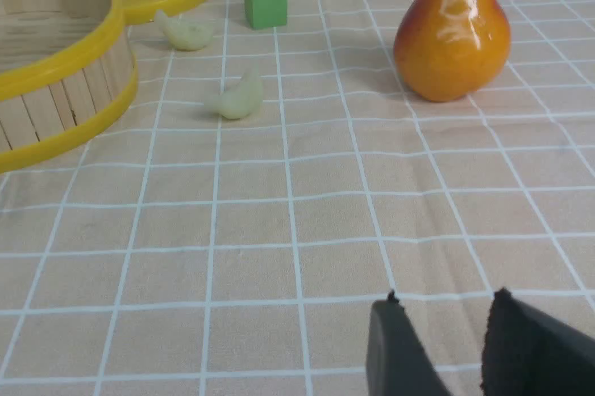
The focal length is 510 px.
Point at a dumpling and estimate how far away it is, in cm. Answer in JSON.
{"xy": [237, 98], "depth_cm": 40.9}
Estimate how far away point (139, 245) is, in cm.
31.4
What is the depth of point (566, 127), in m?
0.38
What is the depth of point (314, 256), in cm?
29.9
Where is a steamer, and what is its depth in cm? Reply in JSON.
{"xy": [9, 113], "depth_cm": 35.0}
